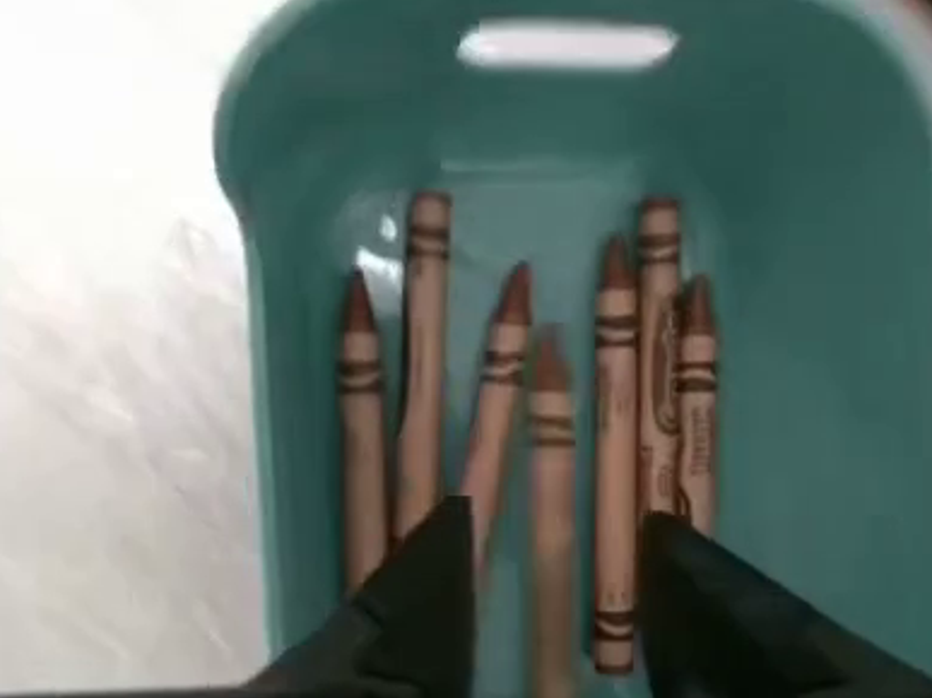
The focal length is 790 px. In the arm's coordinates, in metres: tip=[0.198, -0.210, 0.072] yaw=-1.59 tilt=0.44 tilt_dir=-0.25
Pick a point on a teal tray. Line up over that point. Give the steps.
Teal tray: at (868, 338)
Going straight down, the gripper lands at: (520, 526)
Gap right in the image ≈ 0.051 m
Gap up in the image ≈ 0.032 m
Image right, in the arm's axes = (cos(yaw), sin(yaw)) = (cos(-1.59), sin(-1.59)) = (-0.019, -1.000)
Image up, in the arm's axes = (-sin(yaw), cos(yaw)) = (1.000, -0.019)
Move = gap right · image right + gap up · image up = 0.051 · (-0.019, -1.000) + 0.032 · (1.000, -0.019) = (0.031, -0.052) m
Target = tip + move = (0.198, -0.210) + (0.031, -0.052) = (0.229, -0.262) m
Length of the move = √(0.031² + (-0.052)²) = 0.061 m
Lined up before moving (within 0.02 m)? 0.061 ≥ 0.02, so no
